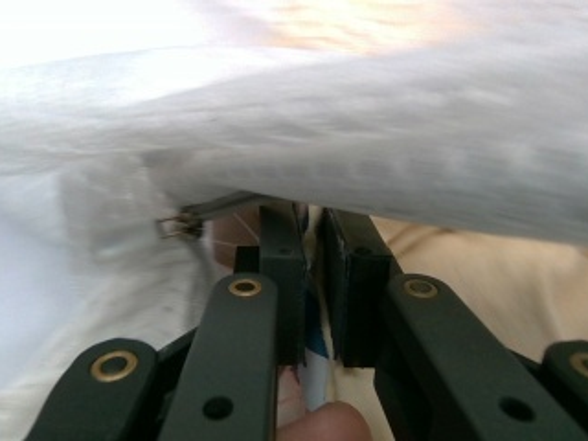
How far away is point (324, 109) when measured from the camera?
8.9 centimetres

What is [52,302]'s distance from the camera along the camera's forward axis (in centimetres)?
11.2

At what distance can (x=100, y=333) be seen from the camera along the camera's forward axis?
0.353 feet

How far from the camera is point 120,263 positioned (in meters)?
0.126

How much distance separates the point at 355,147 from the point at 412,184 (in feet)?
0.047

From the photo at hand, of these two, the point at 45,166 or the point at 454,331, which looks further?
the point at 45,166

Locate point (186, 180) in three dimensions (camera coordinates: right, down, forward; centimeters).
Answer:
(-2.9, -1.1, 10.5)

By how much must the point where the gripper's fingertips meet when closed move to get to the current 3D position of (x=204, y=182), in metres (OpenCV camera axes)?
(-0.026, -0.016, -0.011)

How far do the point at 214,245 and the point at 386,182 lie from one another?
0.206 ft

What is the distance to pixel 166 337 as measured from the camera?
0.111 m

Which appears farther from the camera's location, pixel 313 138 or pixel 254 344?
pixel 313 138

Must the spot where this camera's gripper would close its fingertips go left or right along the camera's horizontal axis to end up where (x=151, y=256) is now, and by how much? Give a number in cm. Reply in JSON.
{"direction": "left", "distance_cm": 4.9}

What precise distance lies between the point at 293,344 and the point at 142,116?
0.069 meters

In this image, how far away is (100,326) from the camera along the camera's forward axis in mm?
109

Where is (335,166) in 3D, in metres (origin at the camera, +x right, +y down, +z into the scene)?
(0.009, -0.012, 0.089)

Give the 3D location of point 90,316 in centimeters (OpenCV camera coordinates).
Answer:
(-5.9, 2.8, 11.1)

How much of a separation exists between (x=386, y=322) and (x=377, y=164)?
1.29 inches

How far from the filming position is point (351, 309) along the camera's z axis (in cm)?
8.5

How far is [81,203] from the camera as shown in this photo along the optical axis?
126 mm

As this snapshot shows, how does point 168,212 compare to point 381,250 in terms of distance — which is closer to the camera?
point 381,250

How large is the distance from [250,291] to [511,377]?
1.71 inches

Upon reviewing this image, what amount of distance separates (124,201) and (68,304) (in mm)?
35

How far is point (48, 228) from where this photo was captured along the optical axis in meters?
0.131

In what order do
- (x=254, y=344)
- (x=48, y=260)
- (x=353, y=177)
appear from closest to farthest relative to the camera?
(x=254, y=344) → (x=353, y=177) → (x=48, y=260)

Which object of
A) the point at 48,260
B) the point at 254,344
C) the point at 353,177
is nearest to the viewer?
the point at 254,344

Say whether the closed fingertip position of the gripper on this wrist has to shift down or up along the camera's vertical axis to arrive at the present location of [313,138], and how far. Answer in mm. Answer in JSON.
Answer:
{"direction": "up", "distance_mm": 25}

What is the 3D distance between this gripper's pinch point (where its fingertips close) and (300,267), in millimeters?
31
